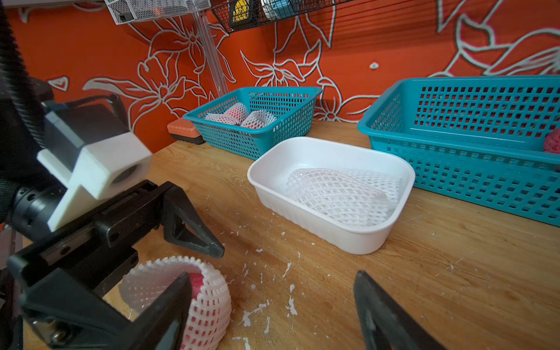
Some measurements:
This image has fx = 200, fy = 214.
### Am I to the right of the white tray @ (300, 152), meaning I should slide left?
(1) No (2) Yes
1

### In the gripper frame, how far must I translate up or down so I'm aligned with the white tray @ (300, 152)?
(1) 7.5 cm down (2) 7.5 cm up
1

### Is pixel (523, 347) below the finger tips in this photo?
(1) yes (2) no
1

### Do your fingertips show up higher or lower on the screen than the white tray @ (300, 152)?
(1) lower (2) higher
1

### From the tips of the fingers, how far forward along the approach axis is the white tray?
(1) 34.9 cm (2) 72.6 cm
1

